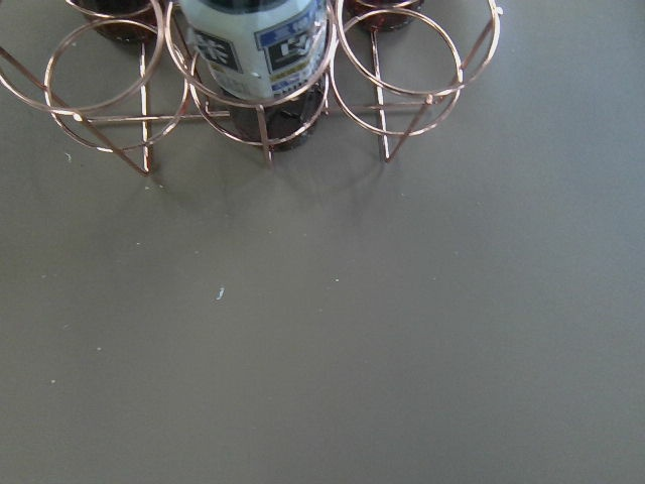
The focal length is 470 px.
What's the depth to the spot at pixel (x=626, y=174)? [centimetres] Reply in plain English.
It's roughly 37.2 cm from the lens.

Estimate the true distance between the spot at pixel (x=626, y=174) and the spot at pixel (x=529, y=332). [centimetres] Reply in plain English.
~15.0 cm

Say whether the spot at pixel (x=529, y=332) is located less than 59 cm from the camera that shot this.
yes

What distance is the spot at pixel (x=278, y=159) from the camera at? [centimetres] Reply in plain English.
35.5 cm from the camera.

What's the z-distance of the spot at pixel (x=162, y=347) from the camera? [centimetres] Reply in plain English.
33.1 cm.

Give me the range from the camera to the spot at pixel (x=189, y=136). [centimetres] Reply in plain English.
I'd say 35.3 cm.

